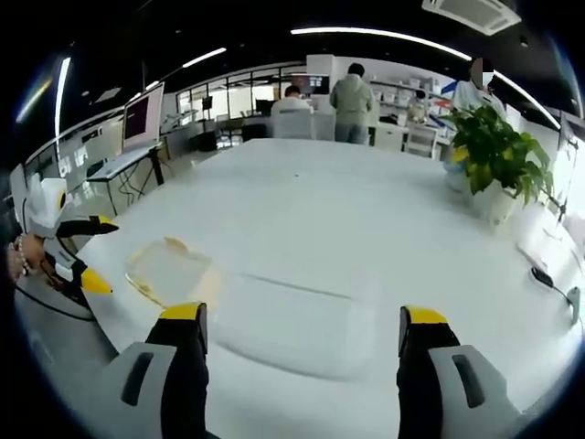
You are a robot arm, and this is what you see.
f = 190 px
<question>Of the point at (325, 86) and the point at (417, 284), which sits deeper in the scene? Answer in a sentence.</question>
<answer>Ranking the point at (325, 86) and the point at (417, 284) by depth, the farther comes out as the point at (325, 86).</answer>
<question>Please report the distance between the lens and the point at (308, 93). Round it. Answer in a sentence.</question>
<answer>Looking through the camera, the point at (308, 93) is about 282 centimeters away.</answer>
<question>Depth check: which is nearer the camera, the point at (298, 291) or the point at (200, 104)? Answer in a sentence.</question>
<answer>Comparing the point at (298, 291) with the point at (200, 104), the nearer to the camera is the point at (298, 291).</answer>
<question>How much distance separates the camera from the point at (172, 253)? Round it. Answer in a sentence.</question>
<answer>The estimated depth of the point at (172, 253) from the camera is 29 centimeters.</answer>
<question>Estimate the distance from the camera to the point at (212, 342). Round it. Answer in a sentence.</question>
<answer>The scene depth at the point at (212, 342) is 17 centimeters.</answer>
